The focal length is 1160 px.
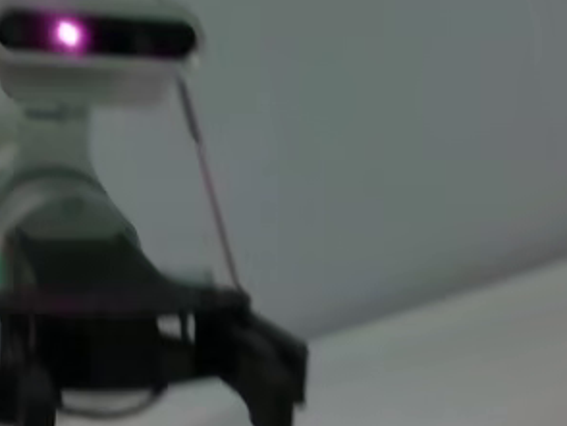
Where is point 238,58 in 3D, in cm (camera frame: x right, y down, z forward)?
(-3.2, -11.0, 82.5)

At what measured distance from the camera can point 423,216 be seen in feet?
2.865

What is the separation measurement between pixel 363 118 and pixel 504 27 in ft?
0.408

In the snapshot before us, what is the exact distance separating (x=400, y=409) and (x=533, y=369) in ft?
0.289

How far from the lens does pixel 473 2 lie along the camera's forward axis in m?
0.848

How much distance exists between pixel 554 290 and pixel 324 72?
0.761 feet

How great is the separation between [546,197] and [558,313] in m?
0.105

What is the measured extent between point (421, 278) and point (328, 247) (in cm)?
7.6

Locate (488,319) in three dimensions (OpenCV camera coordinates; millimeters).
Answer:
(146, 75, 843)

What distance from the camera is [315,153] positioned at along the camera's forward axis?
849mm

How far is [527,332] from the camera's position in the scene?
31.54 inches

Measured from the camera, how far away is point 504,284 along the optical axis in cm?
89.8

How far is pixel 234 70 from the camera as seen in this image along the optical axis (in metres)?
0.826

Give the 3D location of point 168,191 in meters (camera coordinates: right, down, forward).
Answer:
(-0.082, -0.015, 0.835)

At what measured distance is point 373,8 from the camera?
2.741 ft

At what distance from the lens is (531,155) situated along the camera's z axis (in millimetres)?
879

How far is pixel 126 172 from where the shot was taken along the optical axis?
0.827 m

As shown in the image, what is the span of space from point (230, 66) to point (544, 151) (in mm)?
248
